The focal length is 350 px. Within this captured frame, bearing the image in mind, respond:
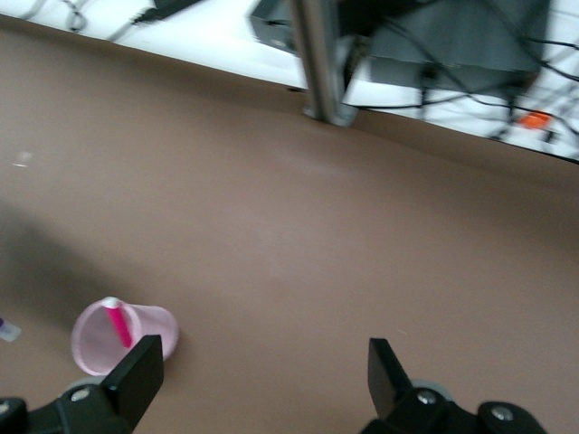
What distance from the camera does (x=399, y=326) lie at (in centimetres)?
45.5

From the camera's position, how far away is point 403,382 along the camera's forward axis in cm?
11.5

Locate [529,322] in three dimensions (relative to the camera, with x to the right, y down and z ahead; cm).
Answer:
(29.4, 12.9, 42.9)

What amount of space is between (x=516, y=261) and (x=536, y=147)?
168mm

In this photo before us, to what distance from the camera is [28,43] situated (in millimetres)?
749

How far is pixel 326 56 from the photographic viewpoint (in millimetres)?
445

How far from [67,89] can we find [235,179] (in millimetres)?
425

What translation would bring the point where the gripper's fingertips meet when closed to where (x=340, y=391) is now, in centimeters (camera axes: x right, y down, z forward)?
(7.3, 16.2, 28.1)

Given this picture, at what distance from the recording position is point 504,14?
503 mm

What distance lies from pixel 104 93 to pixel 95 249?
308 millimetres

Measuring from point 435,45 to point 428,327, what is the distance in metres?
0.400

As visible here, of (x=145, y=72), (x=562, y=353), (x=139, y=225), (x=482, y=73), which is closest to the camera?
(x=562, y=353)

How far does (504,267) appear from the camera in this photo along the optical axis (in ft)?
1.483

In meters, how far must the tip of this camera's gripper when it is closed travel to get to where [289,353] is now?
0.329

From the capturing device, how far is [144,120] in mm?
630

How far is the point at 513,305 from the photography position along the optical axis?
0.438 m

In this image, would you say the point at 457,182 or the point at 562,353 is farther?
the point at 457,182

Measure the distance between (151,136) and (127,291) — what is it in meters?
0.269

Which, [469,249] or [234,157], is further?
[234,157]

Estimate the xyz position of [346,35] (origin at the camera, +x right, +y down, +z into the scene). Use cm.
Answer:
(7.8, -26.0, 49.4)

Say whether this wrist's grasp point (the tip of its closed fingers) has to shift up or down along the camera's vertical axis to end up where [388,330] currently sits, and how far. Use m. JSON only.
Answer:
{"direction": "down", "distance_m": 0.087}

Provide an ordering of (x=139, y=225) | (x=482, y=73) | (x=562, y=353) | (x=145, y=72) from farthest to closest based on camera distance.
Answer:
(x=145, y=72), (x=139, y=225), (x=482, y=73), (x=562, y=353)

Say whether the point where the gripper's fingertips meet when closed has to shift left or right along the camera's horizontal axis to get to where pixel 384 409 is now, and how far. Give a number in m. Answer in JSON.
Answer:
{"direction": "right", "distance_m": 0.043}

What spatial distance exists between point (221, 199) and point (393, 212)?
26.4cm

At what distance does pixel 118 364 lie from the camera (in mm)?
124

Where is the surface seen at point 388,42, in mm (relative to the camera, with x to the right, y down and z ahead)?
(146, -266, 523)

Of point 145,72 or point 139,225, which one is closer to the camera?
point 139,225
